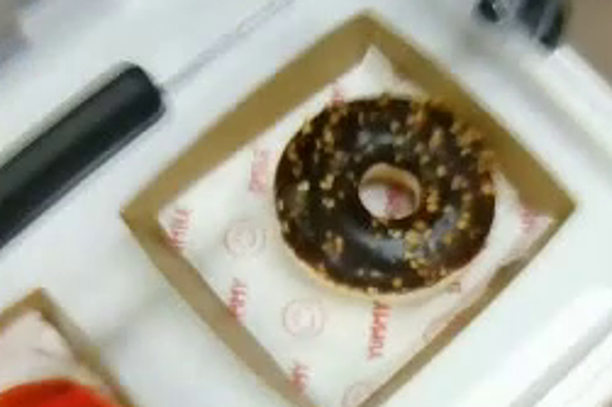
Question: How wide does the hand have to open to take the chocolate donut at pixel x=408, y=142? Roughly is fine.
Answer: 0.09 metres

